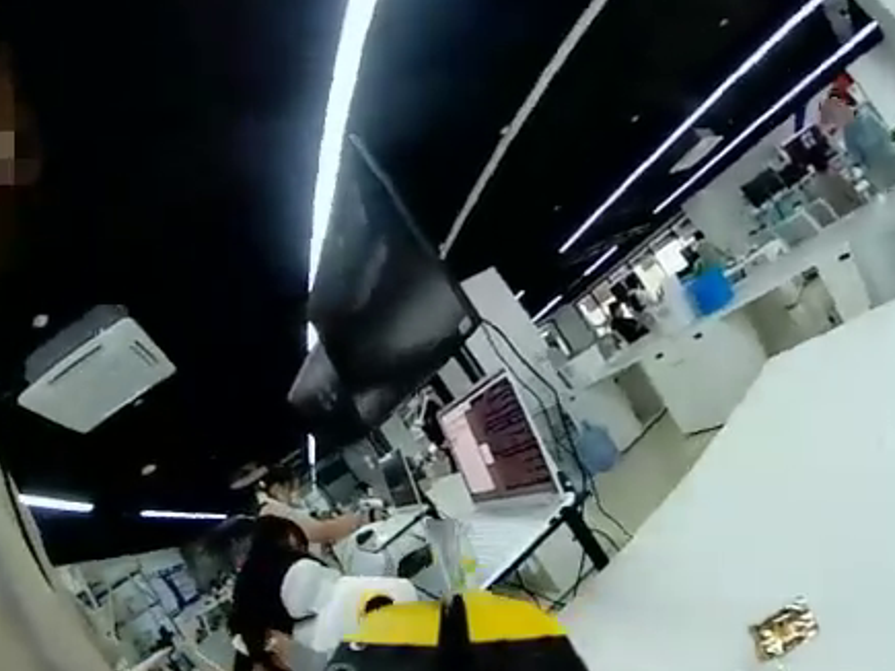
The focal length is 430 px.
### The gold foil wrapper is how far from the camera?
26.6 cm

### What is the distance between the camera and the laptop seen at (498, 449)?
78.7 cm

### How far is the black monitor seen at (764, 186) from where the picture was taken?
350.7 cm

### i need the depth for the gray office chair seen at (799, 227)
227.8 cm

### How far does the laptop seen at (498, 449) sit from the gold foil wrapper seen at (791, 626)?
58.1 cm

